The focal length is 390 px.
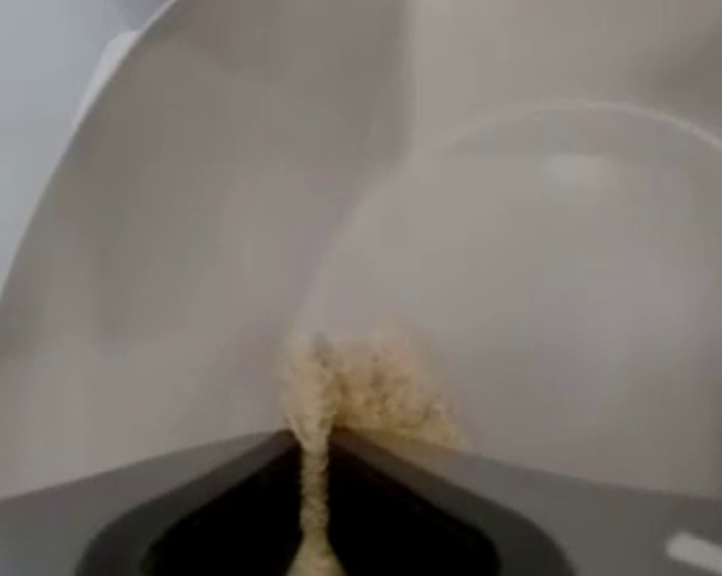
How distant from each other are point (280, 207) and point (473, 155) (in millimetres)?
80

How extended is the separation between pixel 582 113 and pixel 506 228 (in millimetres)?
54

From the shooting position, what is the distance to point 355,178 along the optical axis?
0.515 feet

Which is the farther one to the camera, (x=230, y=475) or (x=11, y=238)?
(x=11, y=238)

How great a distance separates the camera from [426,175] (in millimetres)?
152

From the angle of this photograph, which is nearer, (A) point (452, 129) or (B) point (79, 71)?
(A) point (452, 129)

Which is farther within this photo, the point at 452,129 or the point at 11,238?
the point at 11,238

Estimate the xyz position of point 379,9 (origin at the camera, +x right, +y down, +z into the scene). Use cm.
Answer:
(1.0, -10.9, 13.3)

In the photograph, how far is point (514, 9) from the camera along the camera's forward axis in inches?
5.10

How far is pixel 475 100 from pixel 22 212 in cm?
25.0

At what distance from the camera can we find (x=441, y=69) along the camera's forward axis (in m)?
0.14

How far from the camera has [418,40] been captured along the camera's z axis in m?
0.14

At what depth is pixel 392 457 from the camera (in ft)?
0.32

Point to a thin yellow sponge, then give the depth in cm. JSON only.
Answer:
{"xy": [358, 392], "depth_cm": 12.5}

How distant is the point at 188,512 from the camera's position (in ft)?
0.21

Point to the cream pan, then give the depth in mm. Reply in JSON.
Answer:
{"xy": [632, 256], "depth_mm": 128}

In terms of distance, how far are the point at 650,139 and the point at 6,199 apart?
1.034 ft

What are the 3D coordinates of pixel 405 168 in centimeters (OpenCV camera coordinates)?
(1.8, -4.8, 15.4)

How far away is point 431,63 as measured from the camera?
141mm
